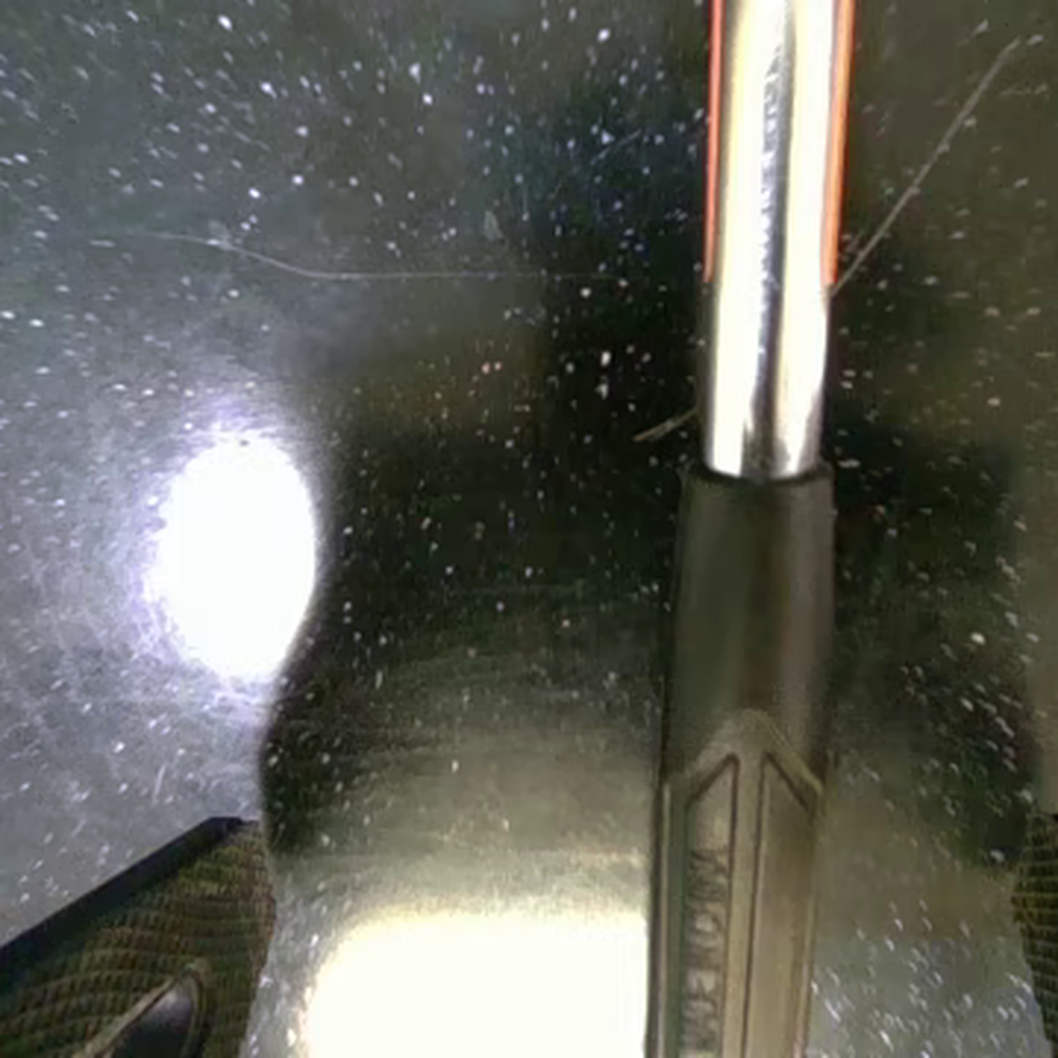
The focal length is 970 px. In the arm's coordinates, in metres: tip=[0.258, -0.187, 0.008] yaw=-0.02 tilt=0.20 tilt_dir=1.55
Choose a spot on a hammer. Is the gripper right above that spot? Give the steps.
Hammer: pixel (753, 592)
Spot straight below the gripper: (647, 817)
Gap right in the image ≈ 0.009 m
Gap up in the image ≈ 0.029 m
Image right, in the arm's axes = (cos(yaw), sin(yaw)) = (cos(-0.02), sin(-0.02)) = (1.000, -0.020)
Image up, in the arm's axes = (-sin(yaw), cos(yaw)) = (0.020, 1.000)
Move = gap right * image right + gap up * image up = 0.009 * (1.000, -0.020) + 0.029 * (0.020, 1.000) = (0.010, 0.029) m
Target = tip + move = (0.258, -0.187) + (0.010, 0.029) = (0.268, -0.158) m
Length of the move = sqrt(0.010^2 + 0.029^2) = 0.031 m
Lined up (within 0.02 m)? 0.031 >= 0.02, so no
